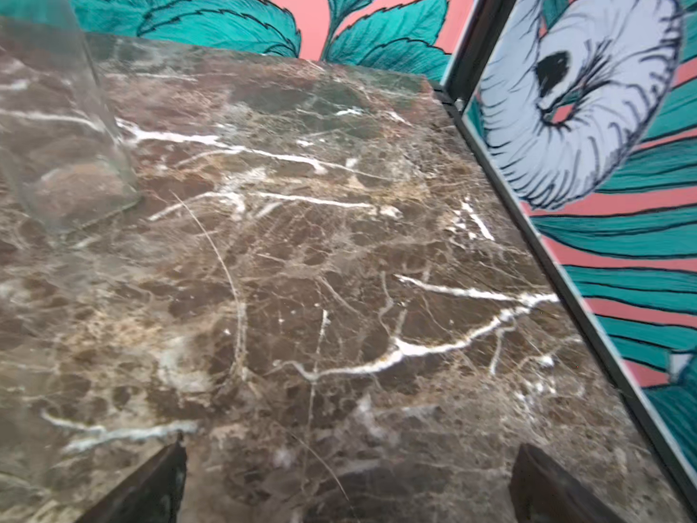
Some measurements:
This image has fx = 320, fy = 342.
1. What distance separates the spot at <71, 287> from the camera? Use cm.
~16.0 cm.
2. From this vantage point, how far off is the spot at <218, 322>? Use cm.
~16.5 cm.
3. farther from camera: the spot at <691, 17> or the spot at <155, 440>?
The spot at <691, 17>.
